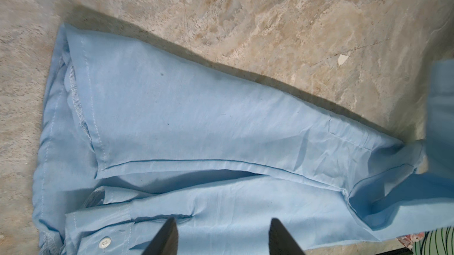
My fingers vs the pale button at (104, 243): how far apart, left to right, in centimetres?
That's 12.4 centimetres left.
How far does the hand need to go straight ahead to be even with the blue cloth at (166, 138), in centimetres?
That'd be 11.9 centimetres.
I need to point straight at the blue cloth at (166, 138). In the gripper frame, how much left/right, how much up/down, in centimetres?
You'd move 5.8 centimetres left and 2.9 centimetres down.
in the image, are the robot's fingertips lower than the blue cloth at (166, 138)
Yes.
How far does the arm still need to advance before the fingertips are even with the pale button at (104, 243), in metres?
Close to 0.070 metres.
